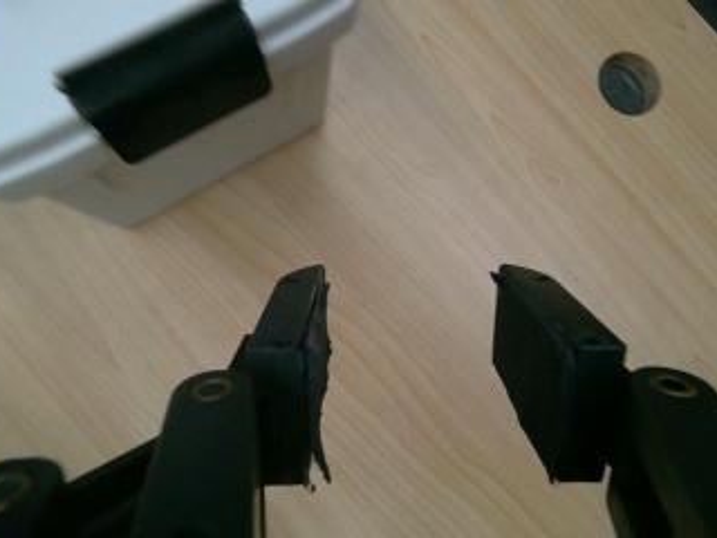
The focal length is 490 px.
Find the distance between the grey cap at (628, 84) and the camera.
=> 35.4 cm
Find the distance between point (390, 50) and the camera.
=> 33.8 cm
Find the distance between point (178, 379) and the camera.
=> 30.4 cm
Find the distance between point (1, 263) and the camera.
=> 30.4 cm
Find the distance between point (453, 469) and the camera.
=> 31.1 cm
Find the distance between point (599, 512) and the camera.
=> 31.5 cm
